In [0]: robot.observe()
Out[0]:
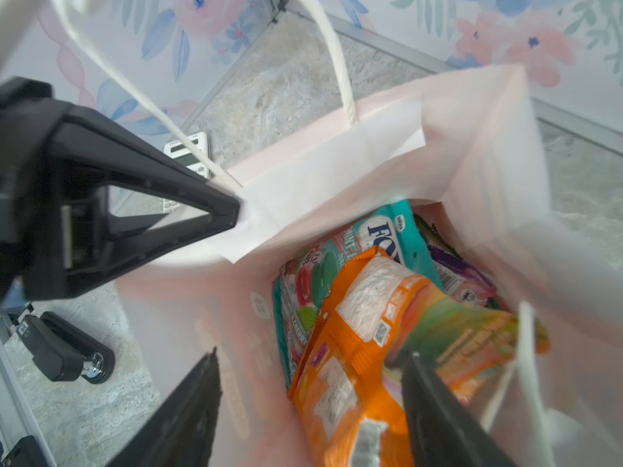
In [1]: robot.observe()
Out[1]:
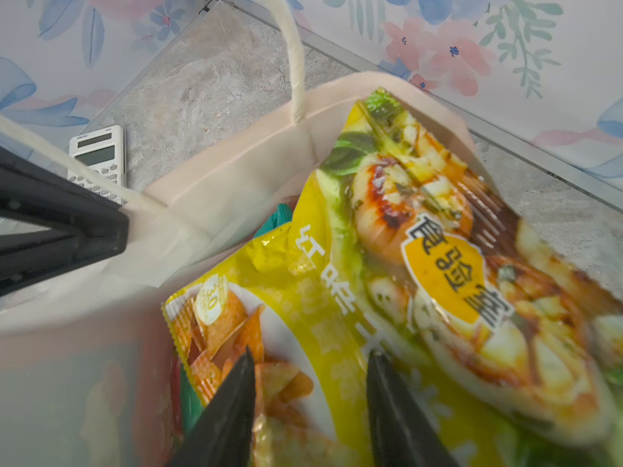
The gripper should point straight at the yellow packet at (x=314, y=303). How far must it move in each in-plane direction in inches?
right 0.1, up 0.5
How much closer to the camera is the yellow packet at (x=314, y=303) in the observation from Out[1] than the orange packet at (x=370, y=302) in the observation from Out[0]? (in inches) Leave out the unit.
3.2
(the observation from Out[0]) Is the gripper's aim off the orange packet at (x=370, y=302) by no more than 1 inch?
No
